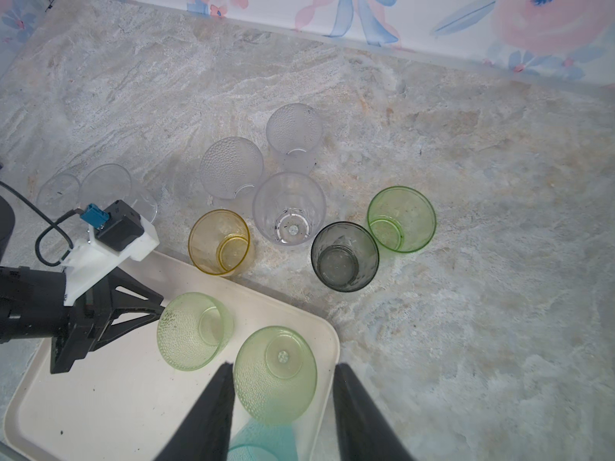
the point at (441, 48) or the cream tray located at (102, 402) nearer camera: cream tray located at (102, 402)
farther target (the point at (228, 405), the point at (342, 29)): point at (342, 29)
the point at (342, 29) ↔ the point at (441, 48) distance (m): 0.17
depth to the point at (502, 120) (m): 0.42
estimated depth of the point at (365, 38) (m): 0.48
farther target (the point at (350, 115), the point at (118, 242)): point at (350, 115)
line length the cream tray located at (102, 402) to the point at (350, 115) (m): 0.52
